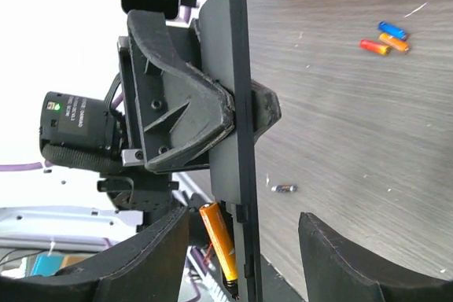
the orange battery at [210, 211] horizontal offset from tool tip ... left 1.7 centimetres
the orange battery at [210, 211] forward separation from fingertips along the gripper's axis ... 0.6 centimetres
